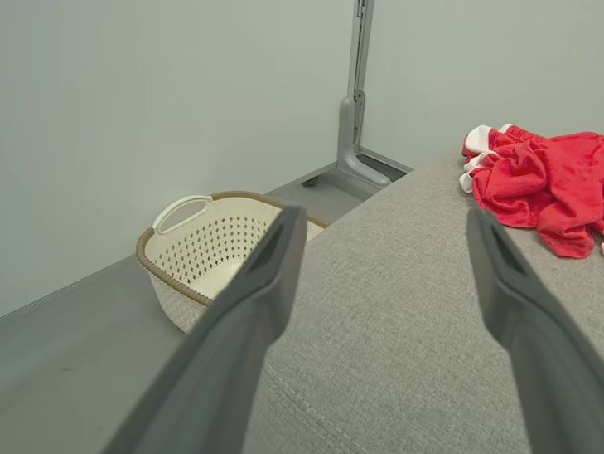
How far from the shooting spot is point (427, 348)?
0.256 m

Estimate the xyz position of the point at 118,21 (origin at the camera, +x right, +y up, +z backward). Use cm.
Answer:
(-24.1, 27.4, -56.1)

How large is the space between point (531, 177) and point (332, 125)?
27.18 inches

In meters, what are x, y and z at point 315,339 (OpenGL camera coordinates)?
(0.010, -0.075, -0.279)

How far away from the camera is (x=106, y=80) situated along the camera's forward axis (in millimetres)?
586

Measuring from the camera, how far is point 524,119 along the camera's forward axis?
2.582 ft

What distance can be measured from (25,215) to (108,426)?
0.297 metres

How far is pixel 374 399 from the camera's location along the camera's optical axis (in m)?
0.242

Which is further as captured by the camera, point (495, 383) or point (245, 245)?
point (245, 245)

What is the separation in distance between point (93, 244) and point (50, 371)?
0.613 feet

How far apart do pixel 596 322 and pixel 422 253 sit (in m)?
0.134

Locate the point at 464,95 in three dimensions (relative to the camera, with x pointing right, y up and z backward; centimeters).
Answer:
(37.2, 30.4, -86.5)

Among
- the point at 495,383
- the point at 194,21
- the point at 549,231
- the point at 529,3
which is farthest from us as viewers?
the point at 529,3

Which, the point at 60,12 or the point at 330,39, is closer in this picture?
the point at 60,12

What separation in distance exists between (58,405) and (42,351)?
105 mm

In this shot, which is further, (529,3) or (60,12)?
(529,3)

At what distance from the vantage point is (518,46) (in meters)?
0.738

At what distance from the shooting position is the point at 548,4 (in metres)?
0.670

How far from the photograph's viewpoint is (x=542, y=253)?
313mm

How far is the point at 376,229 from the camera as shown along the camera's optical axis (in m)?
0.365

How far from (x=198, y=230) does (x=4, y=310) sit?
0.946ft

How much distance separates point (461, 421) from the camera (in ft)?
0.734

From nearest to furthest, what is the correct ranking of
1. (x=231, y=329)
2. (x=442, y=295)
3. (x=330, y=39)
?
(x=231, y=329), (x=442, y=295), (x=330, y=39)
